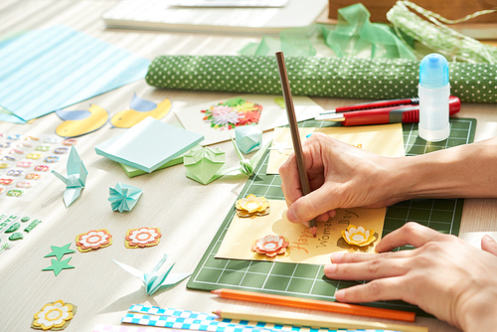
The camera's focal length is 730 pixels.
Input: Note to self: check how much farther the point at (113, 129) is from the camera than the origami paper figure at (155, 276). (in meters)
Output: 0.260
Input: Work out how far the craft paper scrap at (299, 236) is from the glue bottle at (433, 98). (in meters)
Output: 0.217
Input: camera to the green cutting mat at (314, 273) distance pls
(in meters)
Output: 0.626
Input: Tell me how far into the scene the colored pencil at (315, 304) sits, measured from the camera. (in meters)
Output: 0.595
